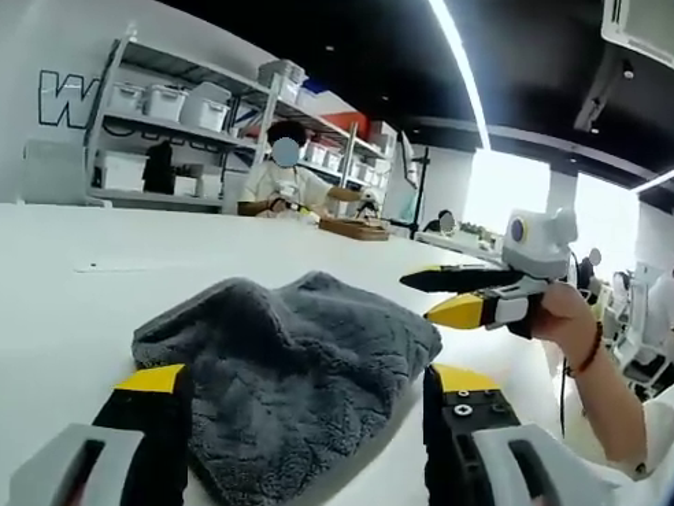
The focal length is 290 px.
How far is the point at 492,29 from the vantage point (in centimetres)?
196.4

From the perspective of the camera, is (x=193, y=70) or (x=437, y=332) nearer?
(x=437, y=332)

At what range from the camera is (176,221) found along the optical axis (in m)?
0.831

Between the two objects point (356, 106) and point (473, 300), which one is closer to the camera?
point (473, 300)

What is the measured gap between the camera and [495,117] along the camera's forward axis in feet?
12.685

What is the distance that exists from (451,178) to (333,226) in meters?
4.464

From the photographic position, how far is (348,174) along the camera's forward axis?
3984 millimetres

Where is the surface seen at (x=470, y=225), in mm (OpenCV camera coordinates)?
(1882, -362, 3740)

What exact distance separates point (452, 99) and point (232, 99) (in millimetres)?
3226

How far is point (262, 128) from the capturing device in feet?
8.140

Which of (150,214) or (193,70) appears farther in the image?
(193,70)

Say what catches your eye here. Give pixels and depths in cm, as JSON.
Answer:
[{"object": "folded grey towel", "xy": [291, 386], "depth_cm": 17.5}]

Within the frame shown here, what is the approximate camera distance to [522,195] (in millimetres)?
4502

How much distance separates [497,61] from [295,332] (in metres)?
3.794

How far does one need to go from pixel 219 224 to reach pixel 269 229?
0.201 meters

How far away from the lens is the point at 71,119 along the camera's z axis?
4.397 ft

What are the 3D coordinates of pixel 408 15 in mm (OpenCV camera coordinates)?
(827, -2372, 2143)

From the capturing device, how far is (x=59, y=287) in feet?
0.741
